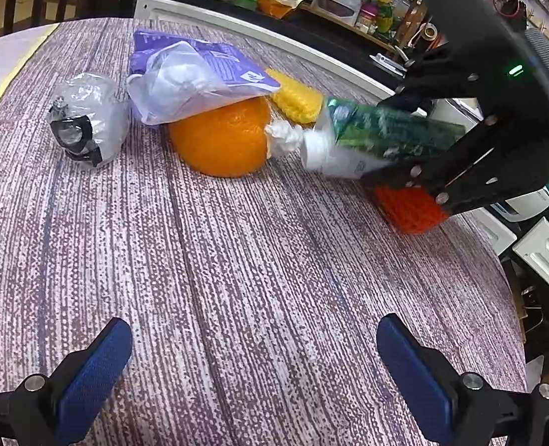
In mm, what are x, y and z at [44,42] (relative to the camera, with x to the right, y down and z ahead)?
(-301, -247, 269)

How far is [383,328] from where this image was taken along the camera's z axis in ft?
0.351

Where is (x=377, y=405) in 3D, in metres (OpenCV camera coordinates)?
(0.057, 0.096, 0.135)

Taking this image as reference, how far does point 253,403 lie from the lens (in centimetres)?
11.7

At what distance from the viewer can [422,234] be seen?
0.258m

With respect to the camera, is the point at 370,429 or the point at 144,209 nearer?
the point at 370,429

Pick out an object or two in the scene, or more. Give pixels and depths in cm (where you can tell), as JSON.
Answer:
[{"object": "speckled purple cloth", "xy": [204, 271], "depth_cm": 15.3}, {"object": "crumpled clear wrapper", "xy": [89, 121]}, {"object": "purple packet", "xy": [204, 67], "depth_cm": 15.7}, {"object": "toothpaste tube", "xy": [378, 136], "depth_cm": 19.7}, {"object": "crumpled tissue", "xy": [283, 136], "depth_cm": 19.6}]

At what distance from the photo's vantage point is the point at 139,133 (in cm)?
20.6

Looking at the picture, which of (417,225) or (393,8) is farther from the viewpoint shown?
(393,8)

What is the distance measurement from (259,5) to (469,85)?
635 millimetres

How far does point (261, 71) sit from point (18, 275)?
190mm

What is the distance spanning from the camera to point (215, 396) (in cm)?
11.3

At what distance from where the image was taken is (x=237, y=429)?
106mm

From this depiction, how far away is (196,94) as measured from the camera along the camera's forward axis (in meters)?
0.153

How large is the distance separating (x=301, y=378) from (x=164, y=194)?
0.130 m

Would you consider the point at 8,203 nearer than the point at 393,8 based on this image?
Yes

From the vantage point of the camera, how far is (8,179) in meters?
0.135

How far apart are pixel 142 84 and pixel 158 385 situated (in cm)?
15.7
